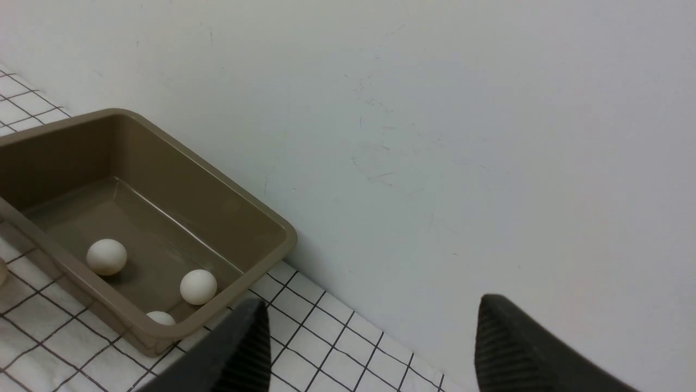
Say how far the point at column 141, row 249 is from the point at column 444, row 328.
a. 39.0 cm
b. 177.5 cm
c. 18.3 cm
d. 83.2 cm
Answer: a. 39.0 cm
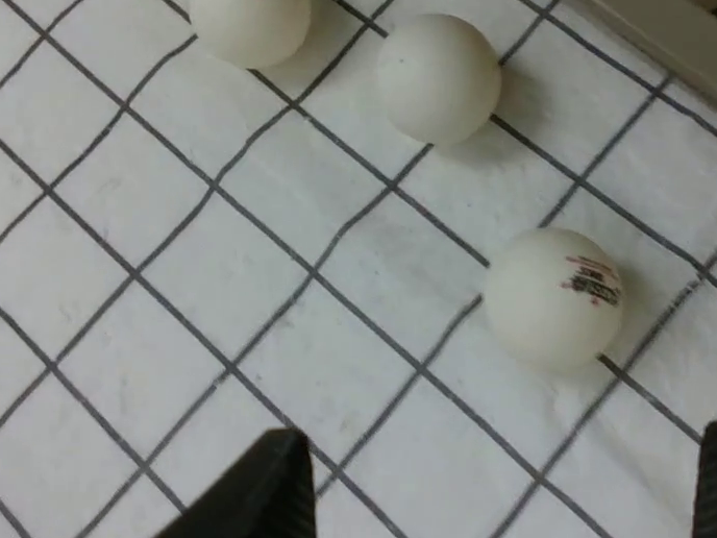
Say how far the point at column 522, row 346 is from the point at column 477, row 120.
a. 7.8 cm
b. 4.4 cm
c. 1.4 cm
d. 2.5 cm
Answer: a. 7.8 cm
